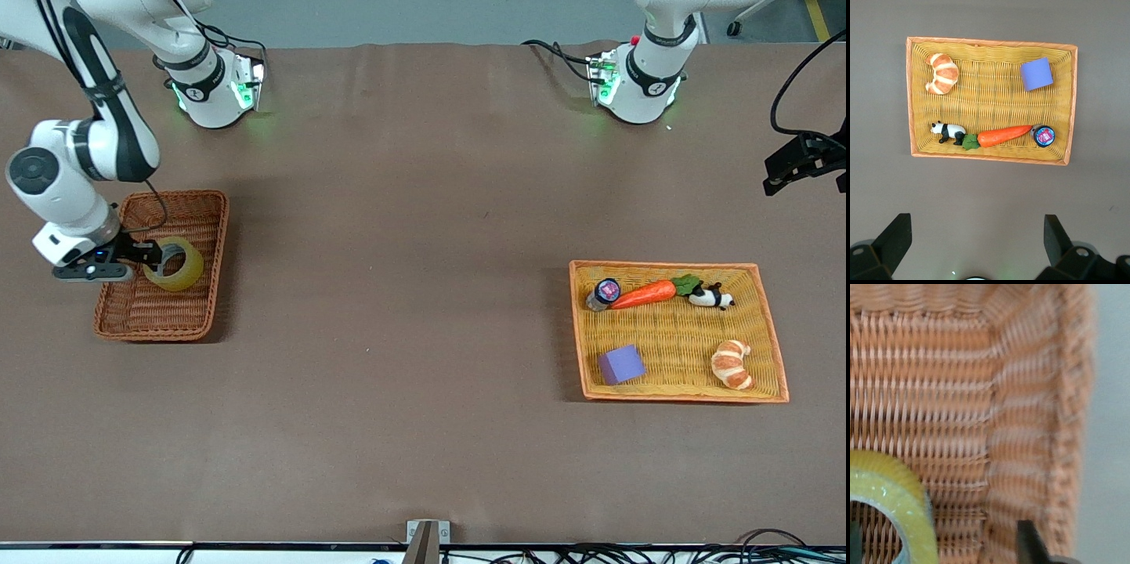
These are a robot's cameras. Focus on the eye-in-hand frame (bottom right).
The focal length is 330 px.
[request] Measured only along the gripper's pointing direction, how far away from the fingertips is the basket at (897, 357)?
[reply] About 6 cm.
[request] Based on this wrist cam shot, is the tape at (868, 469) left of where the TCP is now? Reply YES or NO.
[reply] YES.
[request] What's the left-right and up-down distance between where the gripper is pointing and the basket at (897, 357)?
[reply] Left: 3 cm, up: 9 cm.
